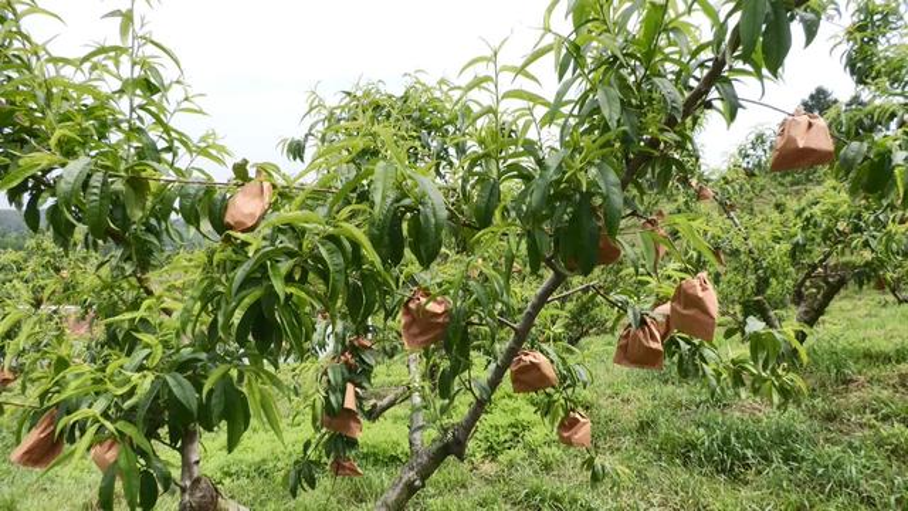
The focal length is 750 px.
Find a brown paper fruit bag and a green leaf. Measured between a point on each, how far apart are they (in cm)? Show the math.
Brown paper fruit bag: at (695, 308), depth: about 156.4 cm
Green leaf: at (383, 206), depth: about 126.4 cm
Difference across the image: about 65.3 cm
Depth difference = 156.4 - 126.4 = 30.0 cm
Total distance = sqrt(difference across the image^2 + depth difference^2) = sqrt(65.3^2 + 30.0^2) = 71.9 cm
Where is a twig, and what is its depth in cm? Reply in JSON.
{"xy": [217, 183], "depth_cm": 143.4}
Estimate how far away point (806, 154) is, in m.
1.459
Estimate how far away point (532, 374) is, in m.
1.862
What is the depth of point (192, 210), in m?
1.407
